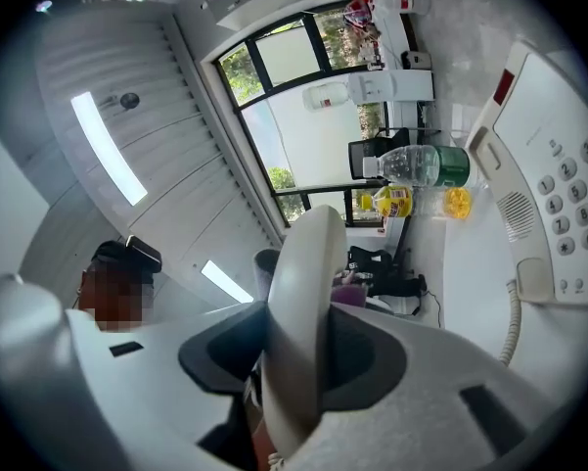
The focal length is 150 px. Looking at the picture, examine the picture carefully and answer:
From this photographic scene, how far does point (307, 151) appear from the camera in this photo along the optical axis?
87.23 inches

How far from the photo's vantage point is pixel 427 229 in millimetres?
1527

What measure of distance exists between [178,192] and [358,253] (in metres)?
2.929

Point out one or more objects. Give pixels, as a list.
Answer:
- handset [304, 277]

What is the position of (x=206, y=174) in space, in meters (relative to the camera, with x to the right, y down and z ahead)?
(-1.343, -0.929, 1.954)

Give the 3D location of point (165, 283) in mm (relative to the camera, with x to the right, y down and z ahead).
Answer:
(-1615, 624, 1460)

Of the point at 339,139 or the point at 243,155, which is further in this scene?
the point at 243,155

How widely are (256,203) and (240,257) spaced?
43.67 inches

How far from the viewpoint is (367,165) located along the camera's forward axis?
205 mm

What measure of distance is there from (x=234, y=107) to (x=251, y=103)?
35.5cm

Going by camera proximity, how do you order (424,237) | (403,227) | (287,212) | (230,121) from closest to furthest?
(424,237) → (230,121) → (403,227) → (287,212)

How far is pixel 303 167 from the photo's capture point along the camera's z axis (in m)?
2.463

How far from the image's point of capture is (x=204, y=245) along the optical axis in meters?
2.002

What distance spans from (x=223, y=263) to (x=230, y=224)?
27.23 inches

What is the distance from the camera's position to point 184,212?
1.681 meters

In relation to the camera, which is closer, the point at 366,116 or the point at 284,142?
the point at 366,116

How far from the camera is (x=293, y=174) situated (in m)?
2.630

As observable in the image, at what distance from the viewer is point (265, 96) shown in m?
1.626
